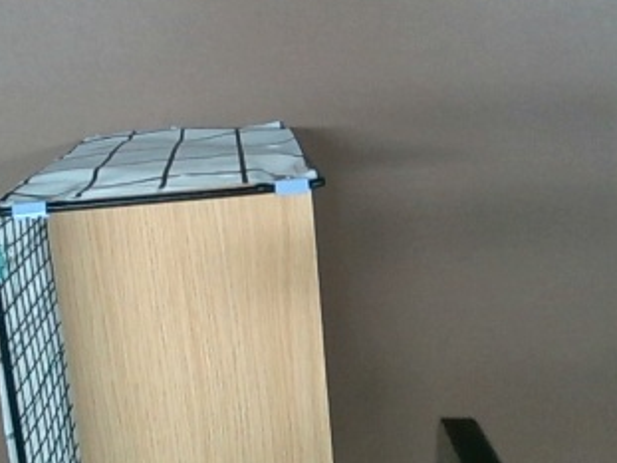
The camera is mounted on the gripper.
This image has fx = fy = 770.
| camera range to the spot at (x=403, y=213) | 599 mm |
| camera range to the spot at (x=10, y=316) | 360 mm |
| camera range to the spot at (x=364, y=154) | 585 mm |
